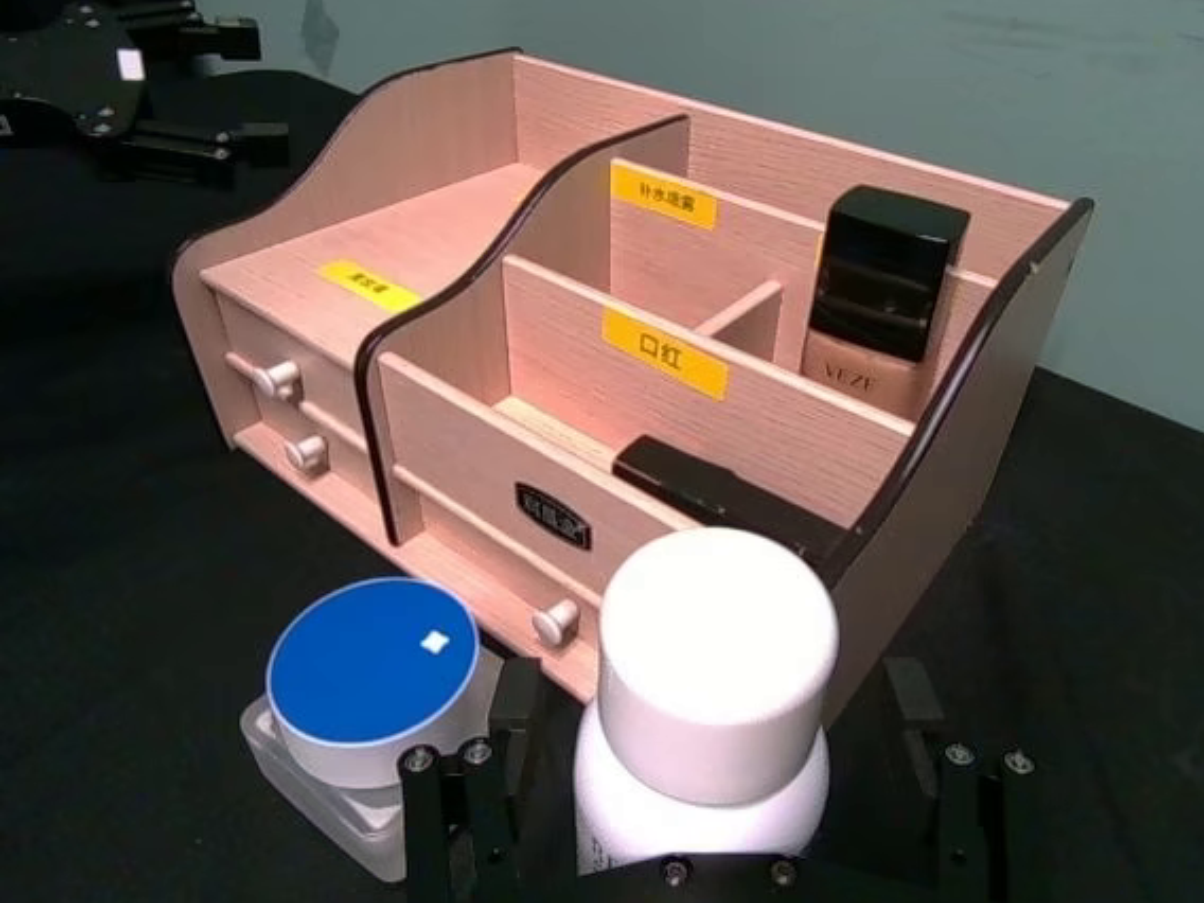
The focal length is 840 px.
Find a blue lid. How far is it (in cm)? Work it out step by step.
Pixel: (374, 658)
Edge pixels: (270, 661), (473, 661)
Apparent size = 473 - 270 = 203 px
True size ≈ 5.3 cm
Distance from the camera = focal length × true size / apparent size = 840 × 5.3 / 203 = 21.9 cm
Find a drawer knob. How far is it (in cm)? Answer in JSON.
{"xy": [558, 622], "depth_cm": 26.9}
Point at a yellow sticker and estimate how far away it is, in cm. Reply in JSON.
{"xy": [639, 340], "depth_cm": 27.1}
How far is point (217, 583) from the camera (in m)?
0.304
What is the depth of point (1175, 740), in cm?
27.0
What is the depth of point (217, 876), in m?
0.224
